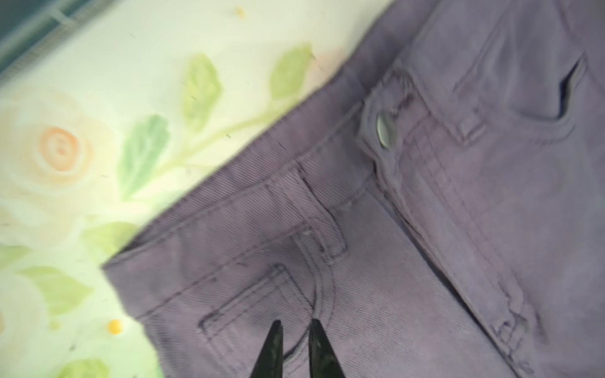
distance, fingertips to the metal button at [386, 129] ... 4 inches
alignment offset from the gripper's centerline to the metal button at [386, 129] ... right 2 inches / up 3 inches
